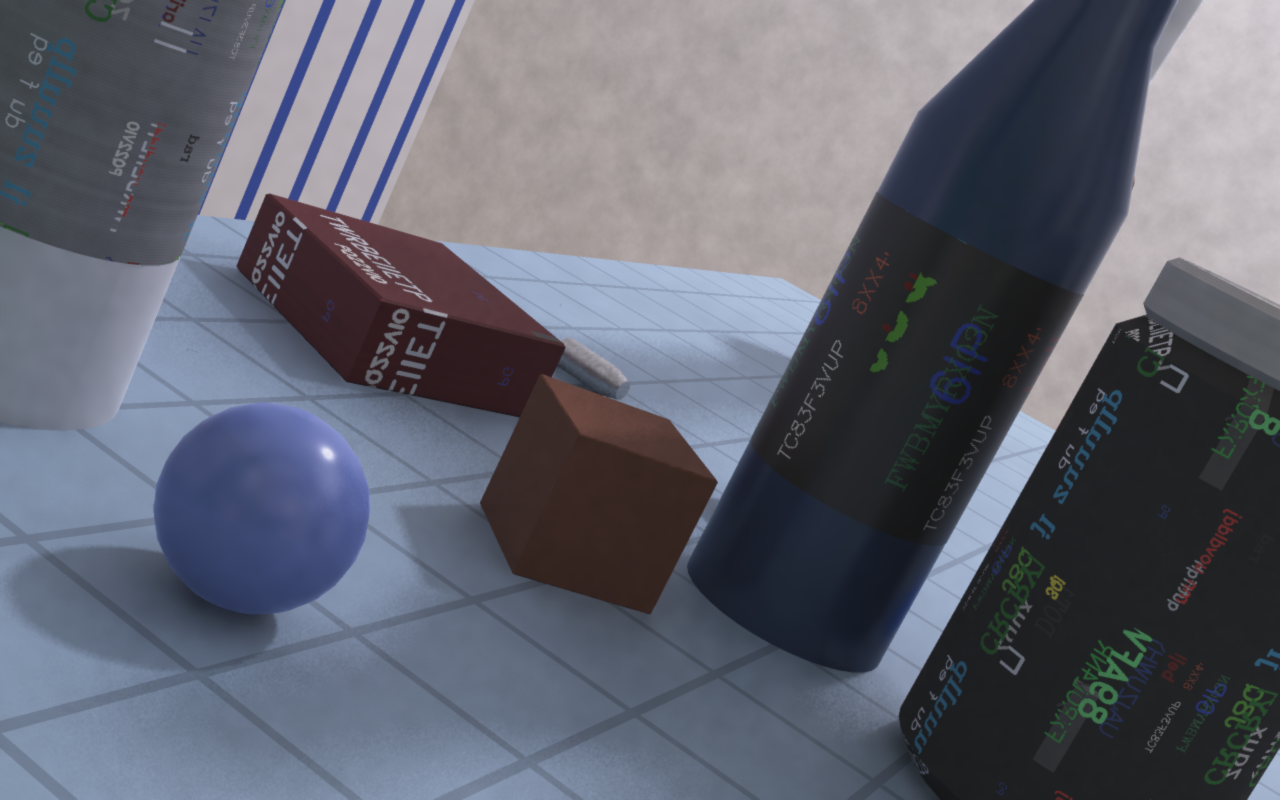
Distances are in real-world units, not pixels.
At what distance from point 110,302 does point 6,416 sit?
3.2cm

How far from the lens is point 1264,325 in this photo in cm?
33.6

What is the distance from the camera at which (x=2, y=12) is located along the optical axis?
0.313 meters

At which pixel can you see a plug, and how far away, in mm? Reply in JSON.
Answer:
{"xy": [593, 370], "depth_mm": 573}

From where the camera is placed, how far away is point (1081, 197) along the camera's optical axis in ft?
1.282

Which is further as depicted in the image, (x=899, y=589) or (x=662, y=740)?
(x=899, y=589)

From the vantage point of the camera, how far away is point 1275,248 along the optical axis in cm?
248.0

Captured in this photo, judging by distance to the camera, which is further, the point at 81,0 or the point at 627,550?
the point at 627,550

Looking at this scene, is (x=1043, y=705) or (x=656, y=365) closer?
(x=1043, y=705)

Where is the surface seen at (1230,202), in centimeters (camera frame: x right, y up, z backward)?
(92.2, 30.8, -250.9)

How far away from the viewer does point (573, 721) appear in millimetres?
327

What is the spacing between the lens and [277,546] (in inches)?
11.28

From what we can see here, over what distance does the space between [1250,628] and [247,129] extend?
32.74 inches

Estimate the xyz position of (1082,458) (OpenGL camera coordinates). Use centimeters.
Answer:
(9.9, -1.3, -36.0)

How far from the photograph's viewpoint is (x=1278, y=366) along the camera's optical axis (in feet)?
1.095

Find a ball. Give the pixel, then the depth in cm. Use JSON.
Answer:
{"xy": [261, 508], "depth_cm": 28.5}

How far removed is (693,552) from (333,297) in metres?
0.130

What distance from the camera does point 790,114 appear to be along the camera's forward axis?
9.342ft

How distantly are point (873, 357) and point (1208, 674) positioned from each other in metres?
0.112
